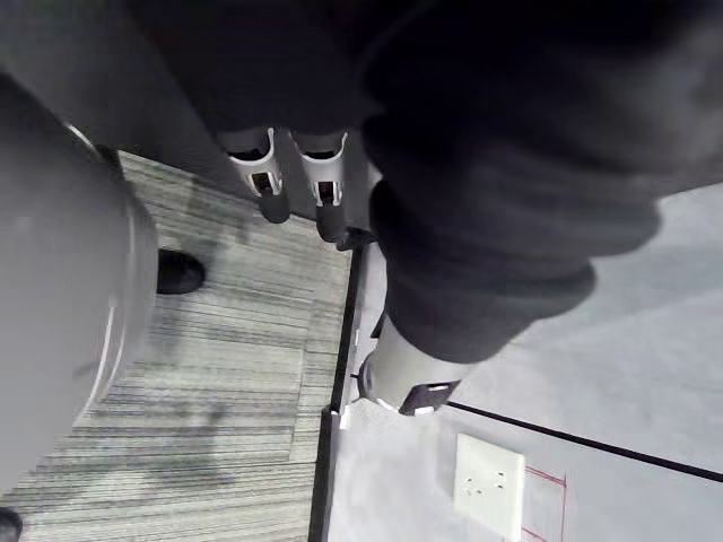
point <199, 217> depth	0.584 metres
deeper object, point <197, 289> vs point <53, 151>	Point <197, 289>
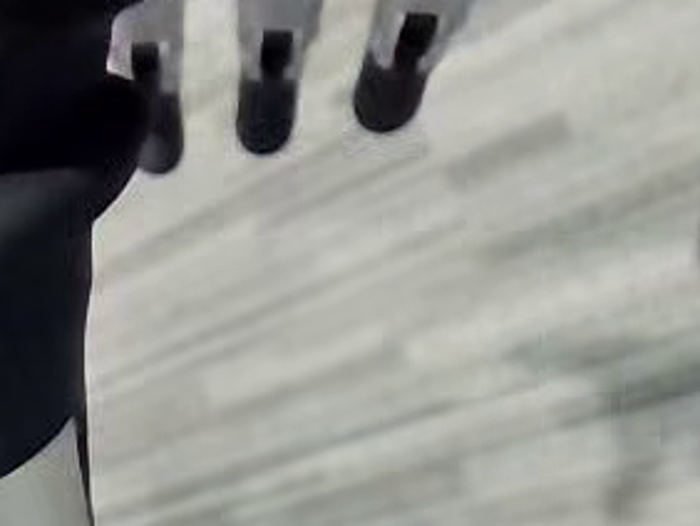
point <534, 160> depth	0.614 metres
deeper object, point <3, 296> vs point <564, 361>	Point <564, 361>
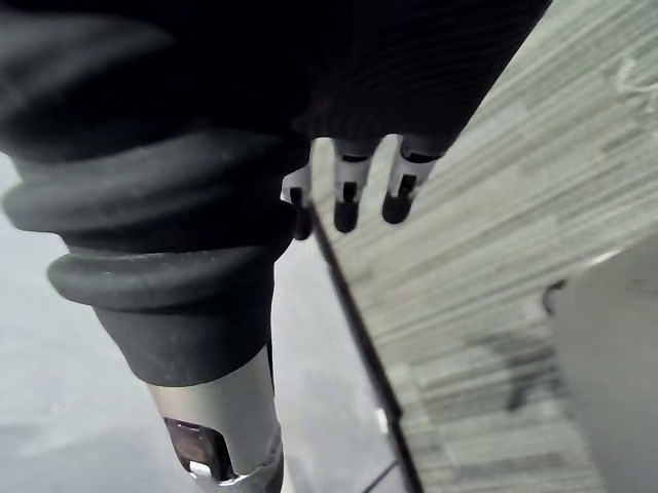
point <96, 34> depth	0.037 metres
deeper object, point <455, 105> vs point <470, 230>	Point <470, 230>
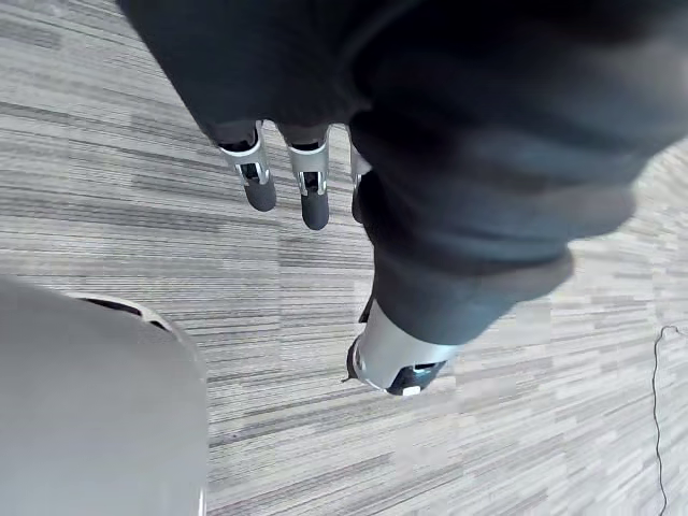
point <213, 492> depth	0.538 metres
